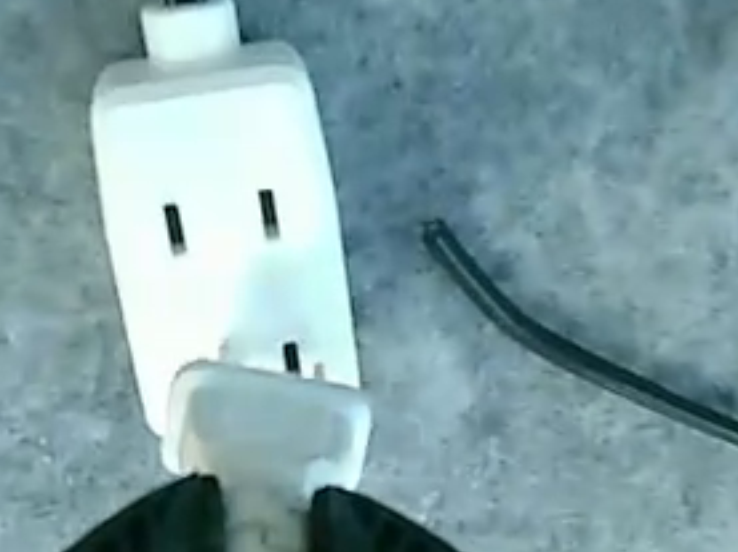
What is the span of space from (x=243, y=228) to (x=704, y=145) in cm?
9.8

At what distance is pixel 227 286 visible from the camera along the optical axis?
175 millimetres

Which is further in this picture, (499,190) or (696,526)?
(696,526)

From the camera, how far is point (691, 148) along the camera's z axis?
227 millimetres

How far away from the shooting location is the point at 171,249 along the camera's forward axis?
0.561ft

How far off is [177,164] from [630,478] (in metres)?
0.135

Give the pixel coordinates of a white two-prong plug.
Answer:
[267,428]

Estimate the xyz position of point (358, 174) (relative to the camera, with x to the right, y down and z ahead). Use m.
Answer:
(-0.002, -0.017, 0.204)

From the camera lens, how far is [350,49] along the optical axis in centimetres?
19.4

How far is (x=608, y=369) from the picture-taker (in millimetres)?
238

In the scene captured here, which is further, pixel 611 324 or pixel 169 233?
pixel 611 324

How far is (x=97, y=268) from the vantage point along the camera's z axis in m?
0.196

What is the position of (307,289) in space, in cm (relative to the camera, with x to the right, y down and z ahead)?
(-0.9, 0.2, 17.8)

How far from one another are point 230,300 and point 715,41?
0.103 metres

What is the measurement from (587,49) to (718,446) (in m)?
0.099

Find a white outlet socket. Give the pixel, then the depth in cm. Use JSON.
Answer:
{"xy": [217, 206], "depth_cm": 17.1}

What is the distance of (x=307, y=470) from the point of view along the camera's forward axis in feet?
0.437

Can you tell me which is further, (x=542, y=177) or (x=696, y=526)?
(x=696, y=526)

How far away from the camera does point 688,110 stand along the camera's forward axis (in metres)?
0.223
